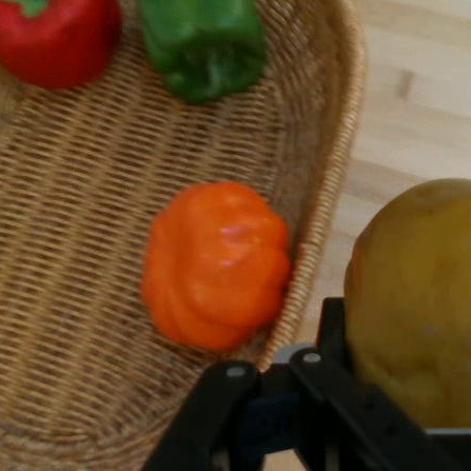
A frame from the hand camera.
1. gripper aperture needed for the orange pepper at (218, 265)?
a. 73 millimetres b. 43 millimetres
a
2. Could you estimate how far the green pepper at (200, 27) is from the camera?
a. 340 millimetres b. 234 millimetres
a
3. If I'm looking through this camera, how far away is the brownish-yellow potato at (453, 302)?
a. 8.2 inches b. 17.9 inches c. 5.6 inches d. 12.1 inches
c
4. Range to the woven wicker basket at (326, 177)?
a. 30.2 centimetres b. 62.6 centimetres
a
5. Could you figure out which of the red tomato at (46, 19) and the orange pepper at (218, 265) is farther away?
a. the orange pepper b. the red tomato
b
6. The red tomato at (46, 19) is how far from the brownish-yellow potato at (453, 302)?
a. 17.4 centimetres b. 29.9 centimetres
b
